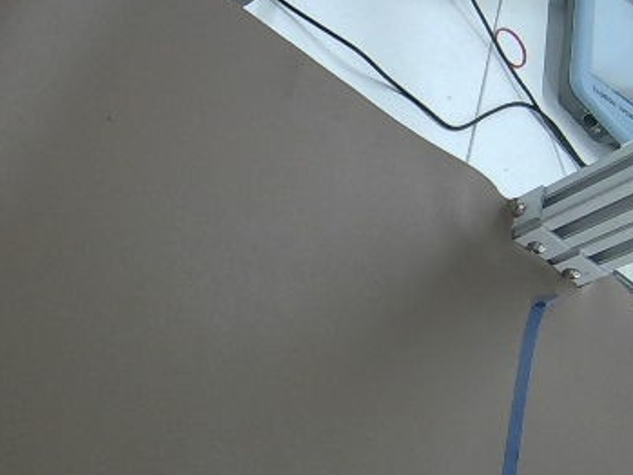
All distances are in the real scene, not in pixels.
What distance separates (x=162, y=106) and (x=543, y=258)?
26.3 centimetres

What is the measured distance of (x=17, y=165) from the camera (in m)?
0.360

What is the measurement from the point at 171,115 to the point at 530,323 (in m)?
0.253

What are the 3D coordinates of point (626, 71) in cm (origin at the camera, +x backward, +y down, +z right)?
(-88.5, -16.4, 30.7)

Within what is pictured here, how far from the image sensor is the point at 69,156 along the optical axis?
0.377 metres

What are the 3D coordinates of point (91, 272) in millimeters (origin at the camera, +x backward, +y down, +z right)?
(-362, 15, -98)

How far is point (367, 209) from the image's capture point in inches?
18.78

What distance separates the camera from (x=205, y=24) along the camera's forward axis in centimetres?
45.8

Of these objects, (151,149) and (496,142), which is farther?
(496,142)

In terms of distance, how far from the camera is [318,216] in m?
0.454

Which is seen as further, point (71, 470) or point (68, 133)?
point (68, 133)

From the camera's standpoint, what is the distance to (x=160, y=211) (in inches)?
15.58

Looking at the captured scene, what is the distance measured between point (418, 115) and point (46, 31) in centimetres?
37.5

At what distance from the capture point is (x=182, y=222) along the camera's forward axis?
401 mm

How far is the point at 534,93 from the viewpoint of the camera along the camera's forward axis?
0.818 metres

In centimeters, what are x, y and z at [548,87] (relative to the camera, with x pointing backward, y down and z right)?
(-83.5, -14.1, 21.9)

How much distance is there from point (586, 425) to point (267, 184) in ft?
0.812

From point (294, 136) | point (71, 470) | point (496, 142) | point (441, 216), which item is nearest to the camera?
point (71, 470)

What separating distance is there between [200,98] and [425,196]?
0.497 feet

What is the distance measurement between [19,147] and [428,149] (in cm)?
25.6

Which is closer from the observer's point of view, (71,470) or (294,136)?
(71,470)

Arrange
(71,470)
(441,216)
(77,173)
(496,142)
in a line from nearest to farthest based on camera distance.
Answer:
(71,470), (77,173), (441,216), (496,142)

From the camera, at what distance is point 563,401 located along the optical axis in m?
0.514
